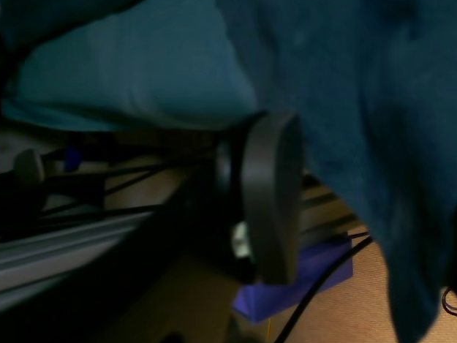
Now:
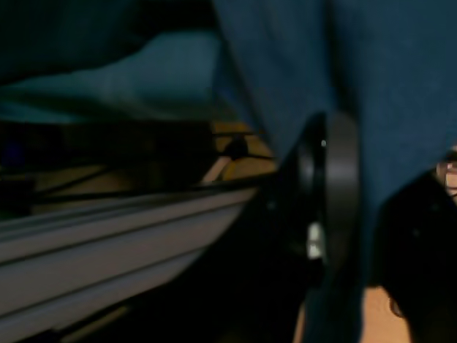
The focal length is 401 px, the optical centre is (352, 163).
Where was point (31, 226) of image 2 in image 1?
[52, 246]
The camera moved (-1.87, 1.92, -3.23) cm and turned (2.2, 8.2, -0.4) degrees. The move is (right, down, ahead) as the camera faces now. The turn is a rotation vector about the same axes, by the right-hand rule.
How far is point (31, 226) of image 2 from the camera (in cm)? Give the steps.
Match in image 1: (52, 246)
Lens distortion: small
Corrected for the turn = (52, 246) rotated by (-2.2, -8.2, 0.4) degrees = (-53, 272)
Parallax in x = -53 - 31 = -84 px
Pixels from centre = -53 - 352 = -405 px
Depth = (focal length * move right - pixels from centre * move ahead) / parallax = (401 * (-1.87) - (-405) * (-3.23)) / (-84) = (-749.87 - 1308.15) / (-84) = -2058.02 / (-84) = 24.5 cm
